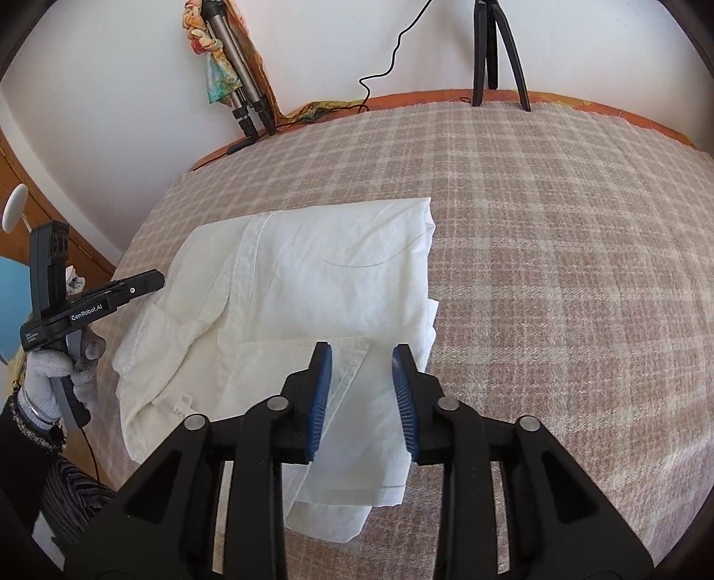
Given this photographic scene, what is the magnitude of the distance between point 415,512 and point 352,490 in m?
0.046

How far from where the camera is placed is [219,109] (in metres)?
0.444

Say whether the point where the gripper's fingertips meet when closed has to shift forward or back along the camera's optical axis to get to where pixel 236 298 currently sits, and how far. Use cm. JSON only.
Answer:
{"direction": "forward", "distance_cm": 4.7}

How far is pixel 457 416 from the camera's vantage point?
0.069 meters

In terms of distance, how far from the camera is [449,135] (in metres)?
0.257

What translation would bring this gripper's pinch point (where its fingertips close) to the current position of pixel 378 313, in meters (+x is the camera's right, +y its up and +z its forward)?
(0.009, 0.021, 0.007)

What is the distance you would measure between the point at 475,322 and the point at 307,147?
307 mm

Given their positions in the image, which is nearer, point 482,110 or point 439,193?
point 439,193

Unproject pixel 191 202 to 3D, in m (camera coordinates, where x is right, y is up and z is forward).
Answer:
(-0.278, 0.133, 0.385)

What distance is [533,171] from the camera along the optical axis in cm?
19.3

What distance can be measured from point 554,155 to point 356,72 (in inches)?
13.32

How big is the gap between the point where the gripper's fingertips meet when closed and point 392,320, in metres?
0.024

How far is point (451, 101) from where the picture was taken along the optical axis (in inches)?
12.61

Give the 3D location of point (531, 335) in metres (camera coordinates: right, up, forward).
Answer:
(0.097, -0.030, 0.131)

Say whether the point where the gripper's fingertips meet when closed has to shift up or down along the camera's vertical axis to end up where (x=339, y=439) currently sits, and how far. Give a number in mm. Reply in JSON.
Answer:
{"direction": "down", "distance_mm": 30}

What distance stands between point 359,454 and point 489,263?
136 millimetres

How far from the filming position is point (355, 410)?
0.110 meters

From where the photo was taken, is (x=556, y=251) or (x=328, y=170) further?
(x=328, y=170)

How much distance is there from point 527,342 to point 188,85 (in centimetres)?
69.0

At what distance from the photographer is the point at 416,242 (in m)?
0.151

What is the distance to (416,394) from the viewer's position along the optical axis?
0.268 ft

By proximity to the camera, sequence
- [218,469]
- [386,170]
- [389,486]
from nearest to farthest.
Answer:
1. [218,469]
2. [389,486]
3. [386,170]

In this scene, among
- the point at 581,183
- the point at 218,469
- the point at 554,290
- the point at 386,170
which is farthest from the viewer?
the point at 386,170

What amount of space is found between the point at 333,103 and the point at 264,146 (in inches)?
5.51

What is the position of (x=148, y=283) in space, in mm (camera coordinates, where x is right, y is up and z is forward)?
(-209, -1, 216)

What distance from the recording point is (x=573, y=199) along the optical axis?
164 millimetres
